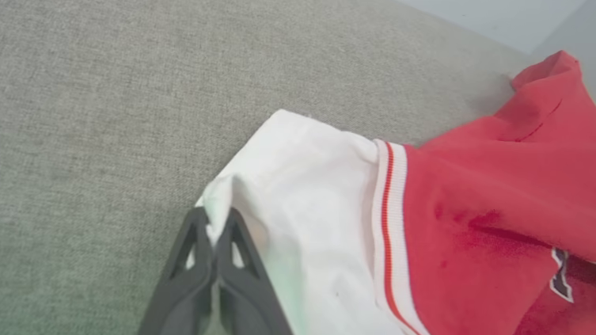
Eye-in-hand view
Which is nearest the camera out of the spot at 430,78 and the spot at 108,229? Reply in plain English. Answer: Between the spot at 430,78 and the spot at 108,229, the one more in the foreground is the spot at 108,229.
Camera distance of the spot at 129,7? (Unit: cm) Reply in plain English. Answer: Measured from the camera, the spot at 129,7 is 19.0 centimeters away.
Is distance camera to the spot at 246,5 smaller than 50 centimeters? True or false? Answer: True.
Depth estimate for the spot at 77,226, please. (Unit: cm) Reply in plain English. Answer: The range from the camera to the spot at 77,226 is 12.3 centimeters.
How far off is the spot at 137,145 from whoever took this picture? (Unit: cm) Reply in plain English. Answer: The spot at 137,145 lies at roughly 14.8 centimeters from the camera.
